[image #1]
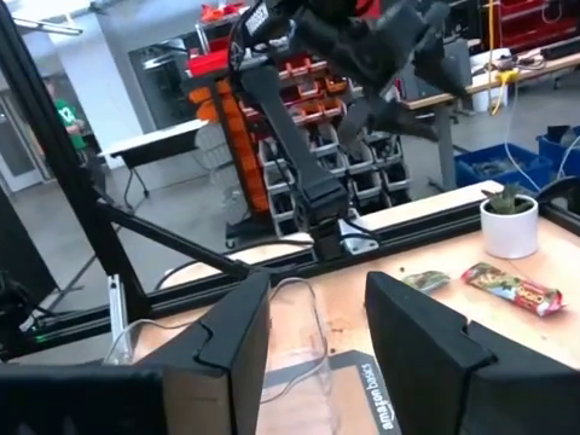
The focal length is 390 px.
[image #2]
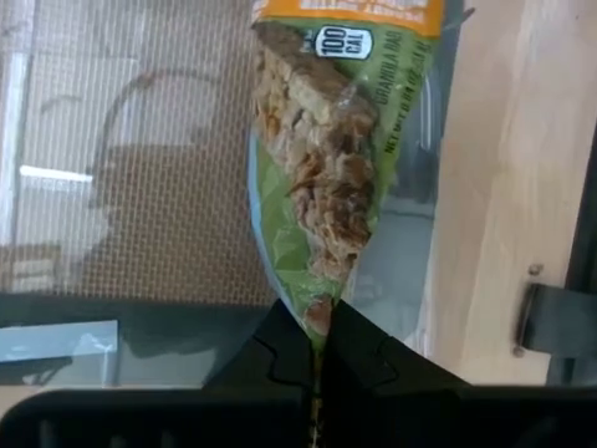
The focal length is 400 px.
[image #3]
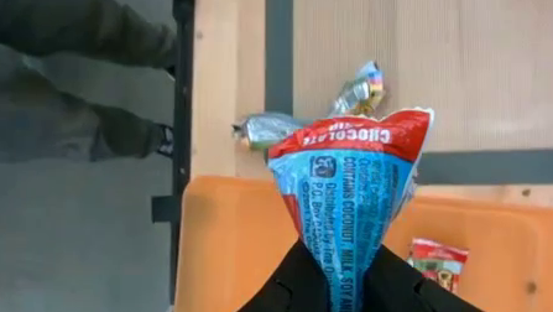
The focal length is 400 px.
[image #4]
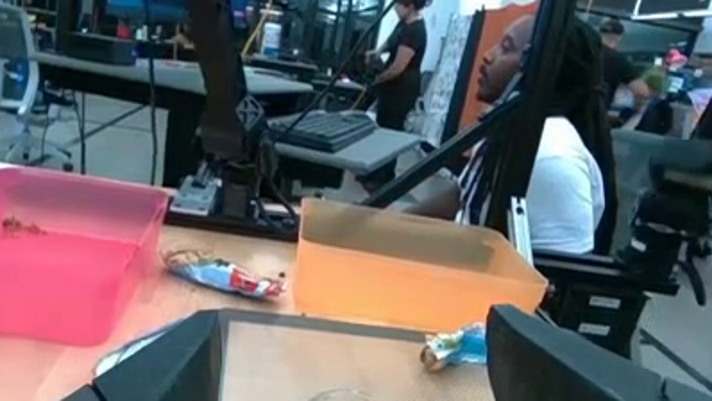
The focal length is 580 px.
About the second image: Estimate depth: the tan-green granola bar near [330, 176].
0.08m
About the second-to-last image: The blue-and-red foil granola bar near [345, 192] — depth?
0.08m
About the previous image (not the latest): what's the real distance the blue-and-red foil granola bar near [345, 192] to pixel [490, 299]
0.26m
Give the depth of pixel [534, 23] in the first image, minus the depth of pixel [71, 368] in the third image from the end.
3.89m
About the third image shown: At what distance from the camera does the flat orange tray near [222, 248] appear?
0.35m
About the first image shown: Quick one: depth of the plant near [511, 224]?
0.57m
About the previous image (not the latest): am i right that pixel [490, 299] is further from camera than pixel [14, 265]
No
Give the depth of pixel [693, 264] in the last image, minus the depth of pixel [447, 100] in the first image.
-1.26m
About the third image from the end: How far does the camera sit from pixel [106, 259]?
0.11m
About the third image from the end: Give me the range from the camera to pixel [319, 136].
0.08m
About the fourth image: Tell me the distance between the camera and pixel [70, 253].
0.58m
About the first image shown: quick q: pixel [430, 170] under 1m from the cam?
No
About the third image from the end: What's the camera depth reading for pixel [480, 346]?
0.15m
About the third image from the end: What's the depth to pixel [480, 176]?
0.15m
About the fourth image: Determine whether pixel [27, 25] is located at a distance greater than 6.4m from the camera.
No
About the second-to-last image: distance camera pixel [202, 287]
0.31m
